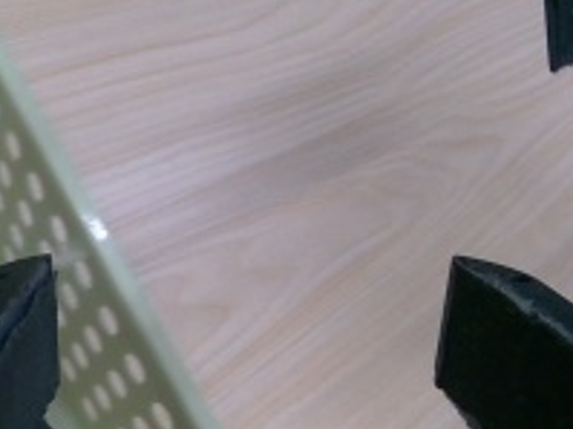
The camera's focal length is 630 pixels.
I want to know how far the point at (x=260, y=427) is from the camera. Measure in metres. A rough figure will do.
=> 0.25 m.
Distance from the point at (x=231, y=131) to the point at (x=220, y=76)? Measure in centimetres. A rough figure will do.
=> 3 cm.
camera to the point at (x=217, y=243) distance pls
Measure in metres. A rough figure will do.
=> 0.28 m.
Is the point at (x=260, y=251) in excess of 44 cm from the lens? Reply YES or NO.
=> NO.
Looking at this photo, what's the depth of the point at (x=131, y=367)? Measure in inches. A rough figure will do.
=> 7 in.
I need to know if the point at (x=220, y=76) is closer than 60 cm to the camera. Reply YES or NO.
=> YES.
